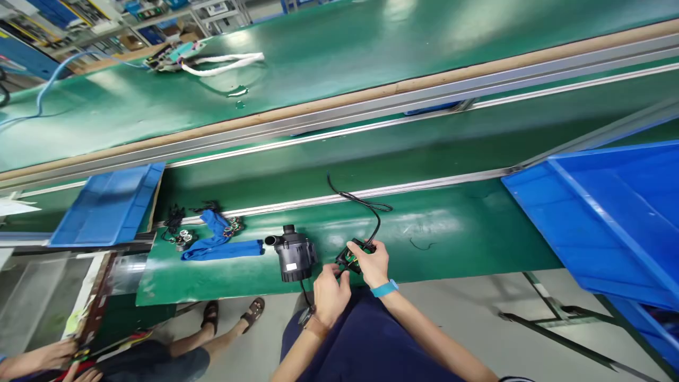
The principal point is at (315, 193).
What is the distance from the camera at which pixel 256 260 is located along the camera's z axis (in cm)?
65.1

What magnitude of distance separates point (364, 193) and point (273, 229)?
0.41m

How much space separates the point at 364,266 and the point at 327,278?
93mm

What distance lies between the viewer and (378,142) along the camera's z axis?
2.570 ft

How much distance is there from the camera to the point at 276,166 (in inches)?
31.10

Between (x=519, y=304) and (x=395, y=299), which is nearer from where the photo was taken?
(x=395, y=299)

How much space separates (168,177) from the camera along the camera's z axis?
0.92 meters

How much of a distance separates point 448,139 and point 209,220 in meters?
1.19

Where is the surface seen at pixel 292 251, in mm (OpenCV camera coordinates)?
(-71, 245, 524)

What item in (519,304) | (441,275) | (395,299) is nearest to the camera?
(395,299)

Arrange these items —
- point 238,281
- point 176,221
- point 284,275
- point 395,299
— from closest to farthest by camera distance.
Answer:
point 395,299 → point 284,275 → point 238,281 → point 176,221

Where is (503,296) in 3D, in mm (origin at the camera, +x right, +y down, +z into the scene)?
(1251, 909, 1097)

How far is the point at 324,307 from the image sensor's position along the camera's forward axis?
33.7cm

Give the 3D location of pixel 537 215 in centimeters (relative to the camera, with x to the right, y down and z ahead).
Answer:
(72.4, 9.5, 53.9)

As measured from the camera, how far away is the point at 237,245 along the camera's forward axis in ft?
2.23

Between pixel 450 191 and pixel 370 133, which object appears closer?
pixel 450 191

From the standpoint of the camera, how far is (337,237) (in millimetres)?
615

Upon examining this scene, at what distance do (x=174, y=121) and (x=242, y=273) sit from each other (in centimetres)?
68.1

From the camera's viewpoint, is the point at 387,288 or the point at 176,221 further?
the point at 176,221

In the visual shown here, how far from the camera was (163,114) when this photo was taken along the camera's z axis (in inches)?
10.75

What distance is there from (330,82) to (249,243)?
0.70 m

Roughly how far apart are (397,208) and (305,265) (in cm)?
42.0

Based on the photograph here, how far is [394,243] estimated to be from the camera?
0.59m
